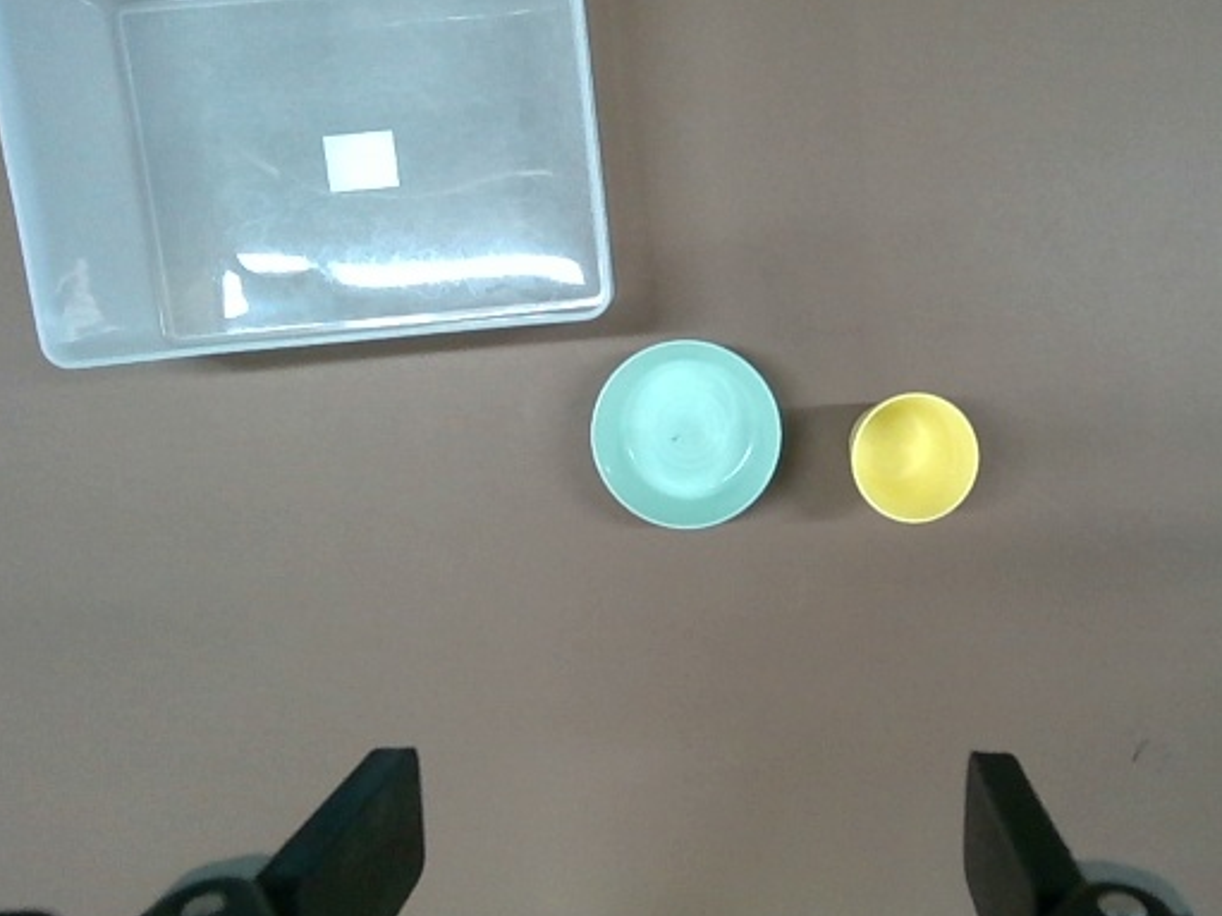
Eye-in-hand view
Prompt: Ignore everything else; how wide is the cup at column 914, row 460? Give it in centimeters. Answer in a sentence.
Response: The estimated width of the cup at column 914, row 460 is 8.2 centimeters.

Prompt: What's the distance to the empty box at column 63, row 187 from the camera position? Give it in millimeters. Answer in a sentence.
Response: The camera sees the empty box at column 63, row 187 at a depth of 536 millimeters.

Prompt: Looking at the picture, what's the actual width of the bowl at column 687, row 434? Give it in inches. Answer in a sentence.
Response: The real width of the bowl at column 687, row 434 is roughly 4.9 inches.

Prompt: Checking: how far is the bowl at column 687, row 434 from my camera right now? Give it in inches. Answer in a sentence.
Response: The camera is separated from the bowl at column 687, row 434 by 24.7 inches.

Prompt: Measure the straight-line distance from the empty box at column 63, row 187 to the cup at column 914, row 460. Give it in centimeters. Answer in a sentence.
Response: A straight line from the empty box at column 63, row 187 to the cup at column 914, row 460 would be 54.0 centimeters long.

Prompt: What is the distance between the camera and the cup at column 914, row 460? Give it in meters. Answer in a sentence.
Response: The camera is separated from the cup at column 914, row 460 by 0.614 meters.

